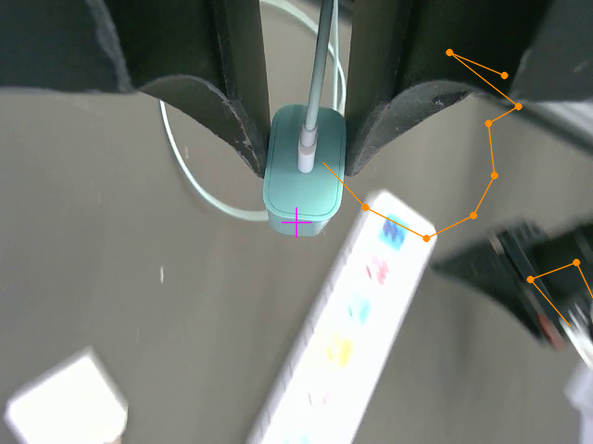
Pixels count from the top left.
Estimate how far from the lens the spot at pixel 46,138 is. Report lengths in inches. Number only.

11.0

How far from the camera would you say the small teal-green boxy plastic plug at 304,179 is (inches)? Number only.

5.0

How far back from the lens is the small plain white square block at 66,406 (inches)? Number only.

9.6

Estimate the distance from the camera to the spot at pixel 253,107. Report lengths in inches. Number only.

3.7

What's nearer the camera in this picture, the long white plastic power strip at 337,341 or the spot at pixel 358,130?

spot at pixel 358,130

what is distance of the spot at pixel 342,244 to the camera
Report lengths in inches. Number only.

14.6

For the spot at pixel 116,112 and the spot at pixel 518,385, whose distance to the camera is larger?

spot at pixel 518,385

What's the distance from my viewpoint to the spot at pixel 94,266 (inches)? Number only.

11.2

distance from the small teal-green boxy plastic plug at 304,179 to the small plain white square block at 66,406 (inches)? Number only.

9.6

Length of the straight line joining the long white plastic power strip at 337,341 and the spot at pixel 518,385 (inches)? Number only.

11.4

